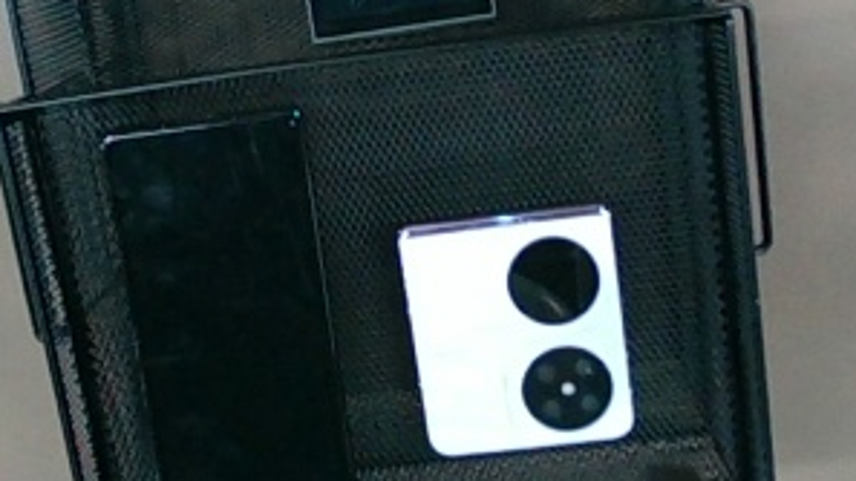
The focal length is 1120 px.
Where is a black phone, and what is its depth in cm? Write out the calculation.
Pixel: (208, 200)
Edges: (136, 342), (328, 314)
Size in pixels = √((328 − 136)² + (342 − 314)²) = 194 px
True size ≈ 7.2 cm
Depth = focal length × true size / size in pixels = 1120 × 7.2 / 194 = 41.6 cm
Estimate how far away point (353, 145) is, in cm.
52.4
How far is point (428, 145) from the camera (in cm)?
52.3
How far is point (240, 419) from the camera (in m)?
0.417
